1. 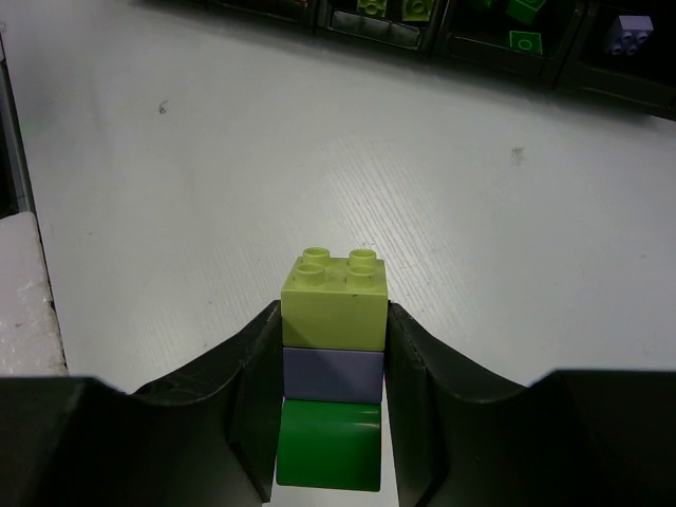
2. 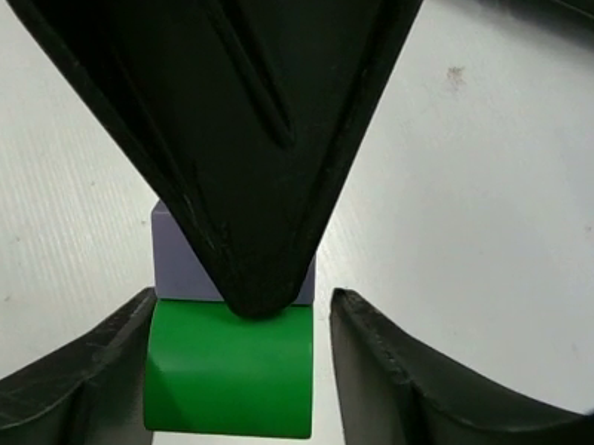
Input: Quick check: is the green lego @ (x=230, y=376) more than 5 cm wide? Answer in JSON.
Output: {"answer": false}
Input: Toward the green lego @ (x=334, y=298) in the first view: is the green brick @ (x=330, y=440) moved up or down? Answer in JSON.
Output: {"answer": "up"}
